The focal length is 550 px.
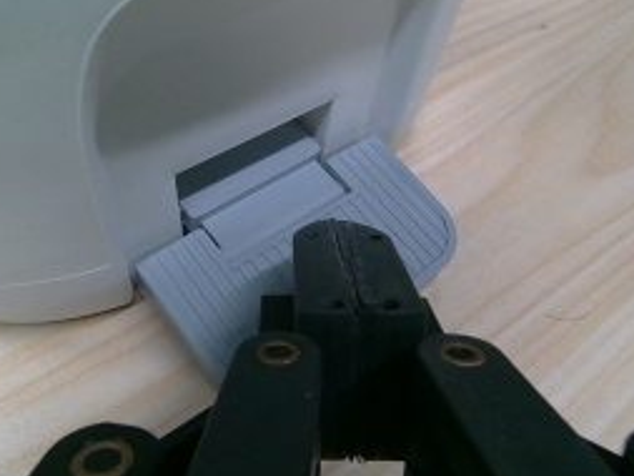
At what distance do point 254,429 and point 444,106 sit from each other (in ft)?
0.470

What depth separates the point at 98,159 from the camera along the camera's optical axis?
0.081 meters

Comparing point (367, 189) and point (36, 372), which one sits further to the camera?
point (367, 189)

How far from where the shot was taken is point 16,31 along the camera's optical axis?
6.0 cm

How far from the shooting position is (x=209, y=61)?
0.081m

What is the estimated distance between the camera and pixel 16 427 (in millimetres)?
104

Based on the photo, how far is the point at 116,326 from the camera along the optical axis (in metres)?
0.119

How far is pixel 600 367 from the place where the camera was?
12.5 cm

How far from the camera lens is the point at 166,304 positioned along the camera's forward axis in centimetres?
10.8

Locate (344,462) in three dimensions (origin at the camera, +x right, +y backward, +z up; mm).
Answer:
(5, -104, -43)

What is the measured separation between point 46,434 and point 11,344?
0.89 inches

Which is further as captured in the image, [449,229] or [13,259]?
[449,229]

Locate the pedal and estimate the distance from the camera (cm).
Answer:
(251, 269), 11.4 cm

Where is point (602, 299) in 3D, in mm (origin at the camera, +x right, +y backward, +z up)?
(70, -137, -15)

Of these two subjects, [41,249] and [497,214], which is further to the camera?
[497,214]

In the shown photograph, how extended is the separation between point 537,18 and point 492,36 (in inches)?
0.98

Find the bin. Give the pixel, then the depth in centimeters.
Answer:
(11, 103), 6.4 centimeters

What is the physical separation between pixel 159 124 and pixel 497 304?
0.090m

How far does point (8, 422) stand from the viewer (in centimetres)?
10.4
